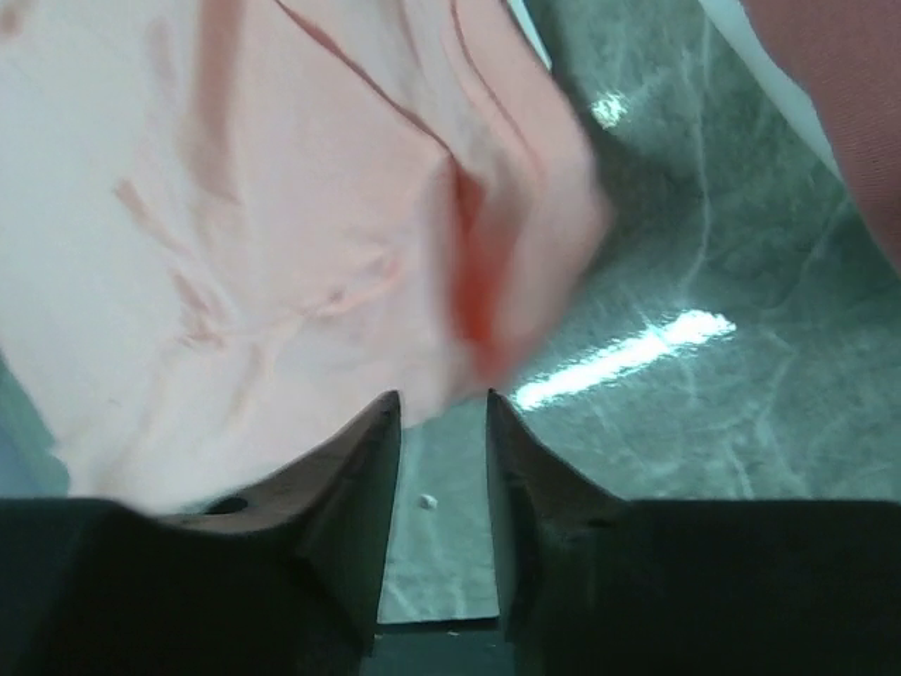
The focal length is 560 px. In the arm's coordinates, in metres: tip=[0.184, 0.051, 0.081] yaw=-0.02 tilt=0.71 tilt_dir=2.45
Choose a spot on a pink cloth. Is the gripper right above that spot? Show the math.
Pink cloth: at (363, 214)
Where the gripper would land: (555, 315)
Gap right in the image ≈ -0.091 m
Gap up in the image ≈ 0.024 m
Image right, in the arm's axes = (cos(yaw), sin(yaw)) = (cos(-0.02), sin(-0.02)) = (1.000, -0.020)
Image up, in the arm's axes = (-sin(yaw), cos(yaw)) = (0.020, 1.000)
Move = gap right × image right + gap up × image up = -0.091 × (1.000, -0.020) + 0.024 × (0.020, 1.000) = (-0.091, 0.026) m
Target = tip + move = (0.184, 0.051) + (-0.091, 0.026) = (0.093, 0.077) m
Length of the move = √((-0.091)² + 0.026²) = 0.095 m
Lined up (within 0.02 m)? 0.095 ≥ 0.02, so no
